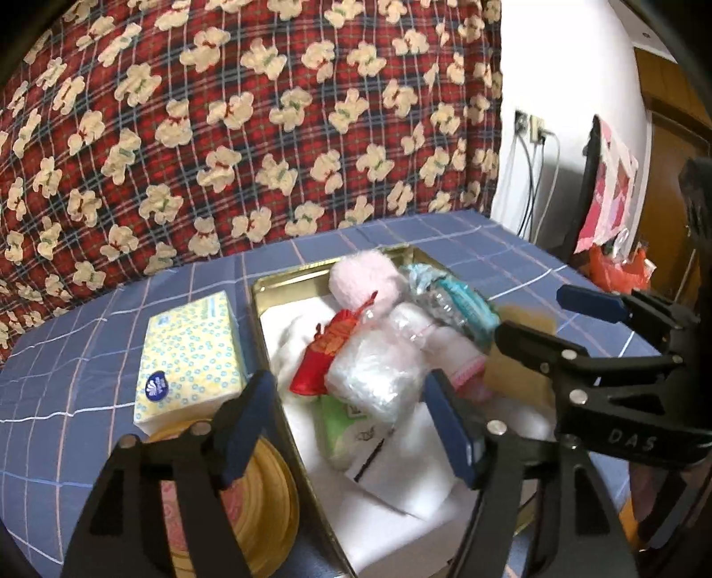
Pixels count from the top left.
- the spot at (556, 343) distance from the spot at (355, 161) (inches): 17.8
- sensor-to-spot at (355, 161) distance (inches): 17.5
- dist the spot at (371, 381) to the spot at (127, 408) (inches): 9.8
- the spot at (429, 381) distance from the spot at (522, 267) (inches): 14.9
